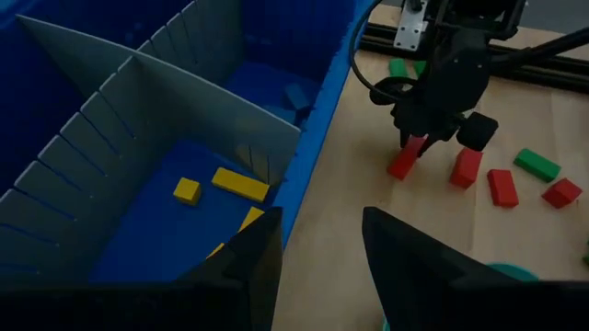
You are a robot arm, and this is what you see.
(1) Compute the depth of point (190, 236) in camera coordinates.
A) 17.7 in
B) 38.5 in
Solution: A
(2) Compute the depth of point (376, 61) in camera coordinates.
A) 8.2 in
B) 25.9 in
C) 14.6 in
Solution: B
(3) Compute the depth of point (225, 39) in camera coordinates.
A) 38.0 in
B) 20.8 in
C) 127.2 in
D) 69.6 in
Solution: B
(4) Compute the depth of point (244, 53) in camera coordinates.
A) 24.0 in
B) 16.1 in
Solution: A
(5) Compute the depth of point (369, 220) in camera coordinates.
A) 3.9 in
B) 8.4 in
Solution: A
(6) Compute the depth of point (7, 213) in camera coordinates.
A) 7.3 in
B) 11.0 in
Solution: B
